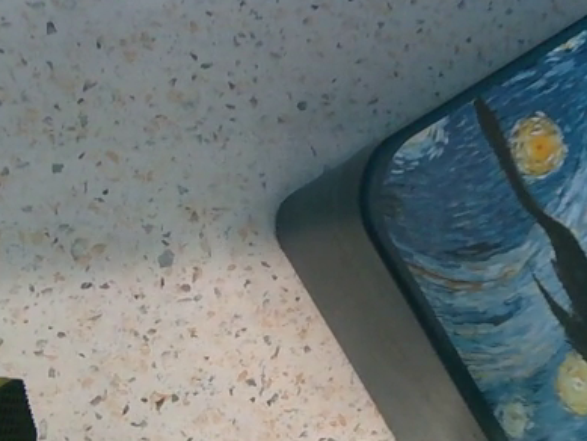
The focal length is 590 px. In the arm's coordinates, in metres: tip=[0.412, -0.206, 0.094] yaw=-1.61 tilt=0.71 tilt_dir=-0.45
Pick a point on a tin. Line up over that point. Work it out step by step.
Tin: at (457, 227)
Where the gripper would land: (225, 358)
Error right in the image: about 0.030 m
Error up in the image: about 0.031 m
Image right, in the arm's axes = (cos(yaw), sin(yaw)) = (cos(-1.61), sin(-1.61)) = (-0.039, -0.999)
Image up, in the arm's axes = (-sin(yaw), cos(yaw)) = (0.999, -0.039)
Move = error right * image right + error up * image up = 0.030 * (-0.039, -0.999) + 0.031 * (0.999, -0.039) = (0.030, -0.031) m
Goal = tip + move = (0.412, -0.206) + (0.030, -0.031) = (0.442, -0.237) m
Distance to move = sqrt(0.030^2 + (-0.031)^2) = 0.043 m
Lined up before moving (within 0.02 m)? 0.043 >= 0.02, so no
